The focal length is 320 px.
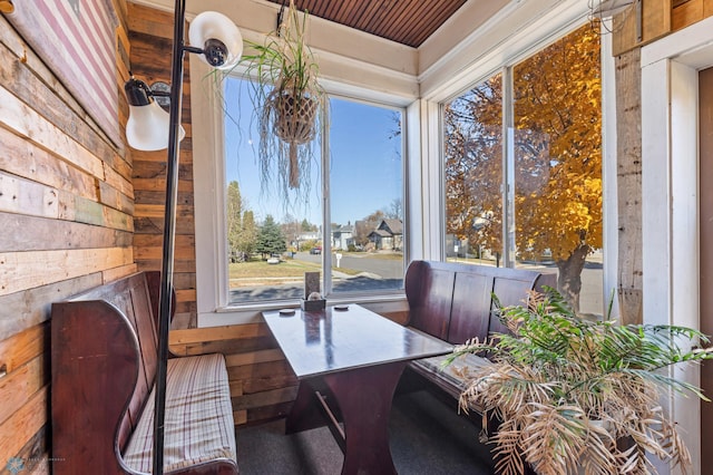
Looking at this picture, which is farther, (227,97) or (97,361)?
(227,97)

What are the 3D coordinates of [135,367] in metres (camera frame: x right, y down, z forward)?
(-0.71, 0.42, 1.04)

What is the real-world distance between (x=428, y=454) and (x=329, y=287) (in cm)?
139

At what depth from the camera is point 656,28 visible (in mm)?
1407

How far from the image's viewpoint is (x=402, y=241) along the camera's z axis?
10.2 ft

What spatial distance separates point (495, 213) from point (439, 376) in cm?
122

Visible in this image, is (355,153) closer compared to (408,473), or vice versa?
(408,473)

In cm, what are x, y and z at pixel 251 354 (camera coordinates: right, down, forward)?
(-76, 84, 234)

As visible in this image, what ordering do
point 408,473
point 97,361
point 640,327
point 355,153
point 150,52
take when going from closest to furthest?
1. point 97,361
2. point 640,327
3. point 408,473
4. point 150,52
5. point 355,153

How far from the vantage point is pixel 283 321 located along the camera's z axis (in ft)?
6.62

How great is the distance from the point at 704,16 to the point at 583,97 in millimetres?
536

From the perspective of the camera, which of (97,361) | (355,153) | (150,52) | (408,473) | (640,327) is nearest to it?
(97,361)

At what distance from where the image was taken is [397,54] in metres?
2.94

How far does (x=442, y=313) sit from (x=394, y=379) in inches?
39.9

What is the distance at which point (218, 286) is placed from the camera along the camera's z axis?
228 cm

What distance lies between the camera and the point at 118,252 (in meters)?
1.74

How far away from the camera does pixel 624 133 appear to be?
1557mm

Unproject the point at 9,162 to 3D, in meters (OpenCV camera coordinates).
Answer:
(-0.87, -0.19, 0.81)

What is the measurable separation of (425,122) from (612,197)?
1.74 m

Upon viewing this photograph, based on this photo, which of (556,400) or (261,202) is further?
(261,202)

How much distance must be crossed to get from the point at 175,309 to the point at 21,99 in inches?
61.1

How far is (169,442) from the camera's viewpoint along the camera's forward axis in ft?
4.13

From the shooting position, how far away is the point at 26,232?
0.88 m
